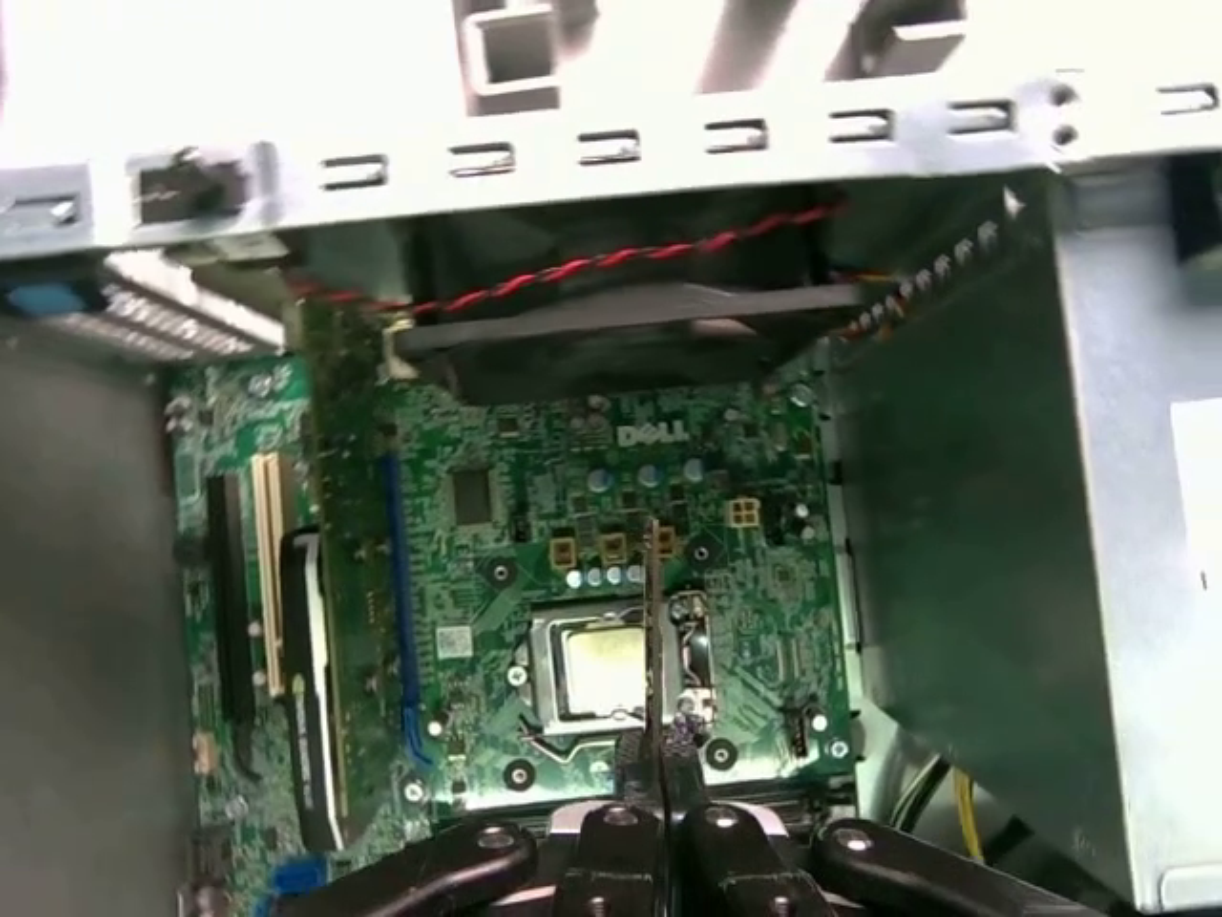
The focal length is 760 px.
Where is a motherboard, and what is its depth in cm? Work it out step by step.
Location: (413, 562)
Endpoints: (187, 619), (831, 554)
Apparent span = √((831 - 187)² + (619 - 554)²) = 647 px
Real span ≈ 24.3 cm
Depth = focal length · real span / apparent span = 760 · 24.3 / 647 = 28.5 cm
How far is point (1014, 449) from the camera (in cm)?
16.8
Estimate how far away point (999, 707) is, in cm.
18.6
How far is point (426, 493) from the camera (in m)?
0.284
